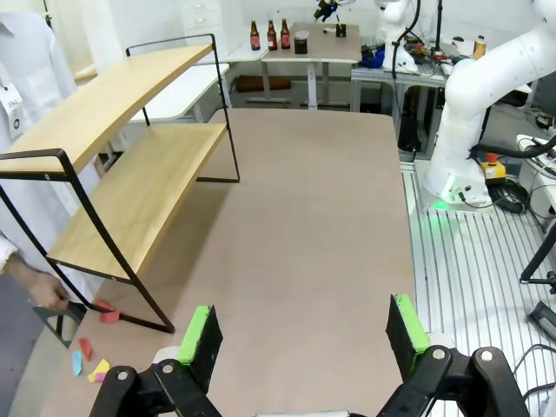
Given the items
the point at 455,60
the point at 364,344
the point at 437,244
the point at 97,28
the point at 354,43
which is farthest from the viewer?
the point at 354,43

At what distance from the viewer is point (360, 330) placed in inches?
18.59

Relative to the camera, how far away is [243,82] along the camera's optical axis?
11.646 ft

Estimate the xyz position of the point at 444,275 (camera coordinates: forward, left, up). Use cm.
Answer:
(68.0, -39.0, -15.0)

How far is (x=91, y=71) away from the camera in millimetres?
1852

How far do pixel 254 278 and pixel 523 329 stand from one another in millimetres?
619

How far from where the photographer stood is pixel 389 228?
0.621m

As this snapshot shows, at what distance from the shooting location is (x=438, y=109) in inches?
70.85

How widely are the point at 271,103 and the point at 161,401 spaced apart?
11.112ft

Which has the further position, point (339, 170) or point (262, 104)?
point (262, 104)

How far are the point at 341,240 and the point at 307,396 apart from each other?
0.307 m

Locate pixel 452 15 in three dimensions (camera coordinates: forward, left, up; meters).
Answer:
(2.766, -1.981, 2.305)

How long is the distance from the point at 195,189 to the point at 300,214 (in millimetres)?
277

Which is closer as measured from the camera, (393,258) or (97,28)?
(393,258)

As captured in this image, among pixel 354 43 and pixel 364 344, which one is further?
pixel 354 43

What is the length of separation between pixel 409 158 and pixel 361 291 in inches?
70.16

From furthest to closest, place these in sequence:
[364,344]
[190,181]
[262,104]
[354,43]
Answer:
[262,104] → [354,43] → [190,181] → [364,344]

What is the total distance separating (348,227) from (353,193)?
0.107 metres

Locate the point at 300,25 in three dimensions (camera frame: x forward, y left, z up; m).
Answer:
(2.592, -0.172, 1.757)

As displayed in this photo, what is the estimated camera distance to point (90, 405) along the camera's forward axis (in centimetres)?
38.6

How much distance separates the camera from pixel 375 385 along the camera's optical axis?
0.404 metres

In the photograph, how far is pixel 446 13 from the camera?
2.766 meters

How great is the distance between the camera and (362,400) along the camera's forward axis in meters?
0.389
